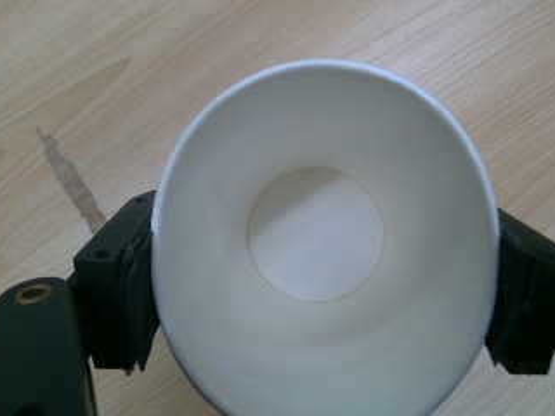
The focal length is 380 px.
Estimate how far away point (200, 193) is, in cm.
9.2
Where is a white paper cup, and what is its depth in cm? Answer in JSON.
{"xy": [325, 217], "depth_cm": 13.3}
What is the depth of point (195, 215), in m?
0.093
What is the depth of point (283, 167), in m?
0.125
